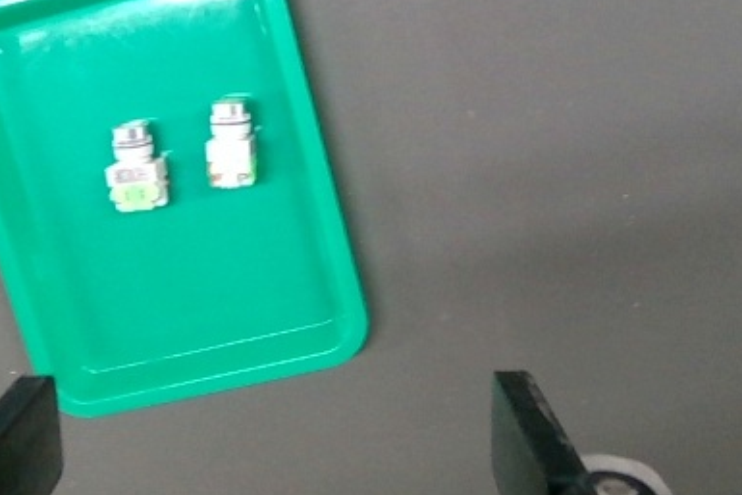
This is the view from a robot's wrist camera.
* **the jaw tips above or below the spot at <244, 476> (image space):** above
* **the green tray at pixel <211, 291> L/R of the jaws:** left
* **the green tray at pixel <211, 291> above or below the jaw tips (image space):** above
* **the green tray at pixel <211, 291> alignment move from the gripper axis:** 81 mm left, 94 mm down
